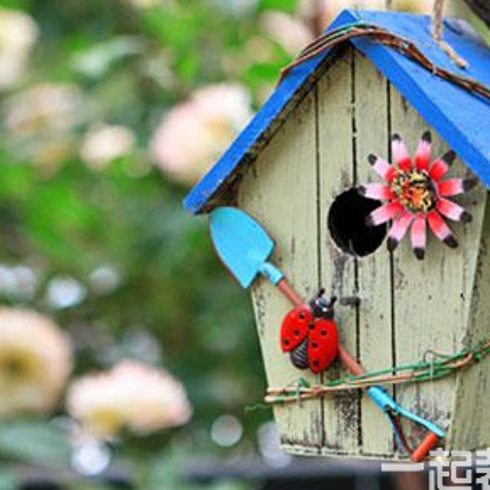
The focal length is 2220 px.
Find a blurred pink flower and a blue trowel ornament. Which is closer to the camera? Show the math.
Blurred pink flower: pixel (128, 400), depth ≈ 137.1 cm
Blue trowel ornament: pixel (255, 261), depth ≈ 100.7 cm
Comparison: 100.7 < 137.1
Closer: blue trowel ornament
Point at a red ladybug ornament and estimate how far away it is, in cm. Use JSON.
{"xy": [311, 334], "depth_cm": 96.7}
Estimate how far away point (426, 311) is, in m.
0.957
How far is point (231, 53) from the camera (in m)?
1.491
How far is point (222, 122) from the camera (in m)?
1.350
